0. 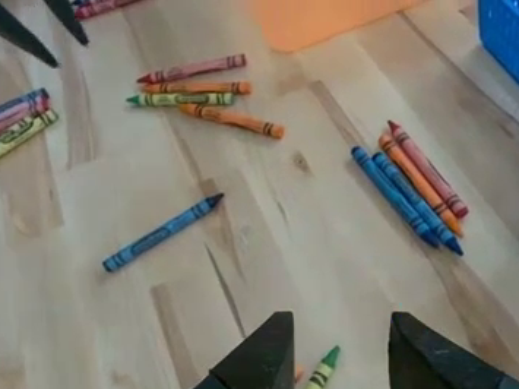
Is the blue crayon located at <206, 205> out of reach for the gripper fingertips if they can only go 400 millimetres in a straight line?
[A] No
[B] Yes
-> A
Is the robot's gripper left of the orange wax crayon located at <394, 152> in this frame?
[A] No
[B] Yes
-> B
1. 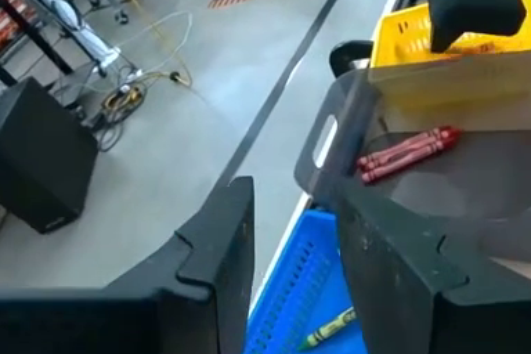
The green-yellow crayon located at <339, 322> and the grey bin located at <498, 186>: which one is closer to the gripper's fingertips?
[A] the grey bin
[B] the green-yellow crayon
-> B
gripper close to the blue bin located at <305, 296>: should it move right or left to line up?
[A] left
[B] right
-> B
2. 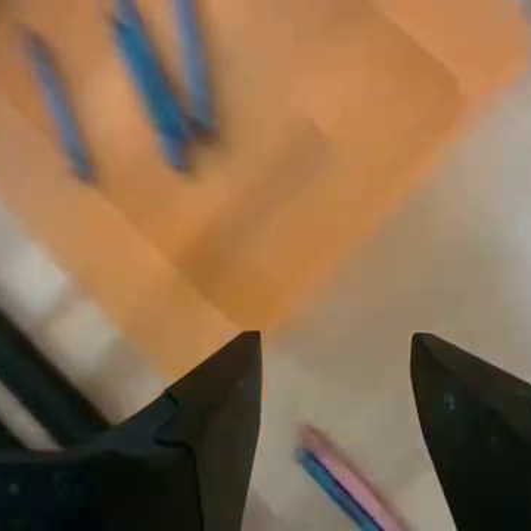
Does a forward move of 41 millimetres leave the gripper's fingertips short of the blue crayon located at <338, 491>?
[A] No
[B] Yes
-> B
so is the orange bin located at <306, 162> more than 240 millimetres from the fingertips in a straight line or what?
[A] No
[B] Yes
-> A
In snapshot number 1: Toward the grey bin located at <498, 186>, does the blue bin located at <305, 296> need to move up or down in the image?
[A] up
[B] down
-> A
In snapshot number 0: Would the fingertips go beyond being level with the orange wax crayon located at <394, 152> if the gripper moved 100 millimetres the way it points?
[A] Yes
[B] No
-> B
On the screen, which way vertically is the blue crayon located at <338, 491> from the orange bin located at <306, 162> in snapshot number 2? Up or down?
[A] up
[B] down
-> B
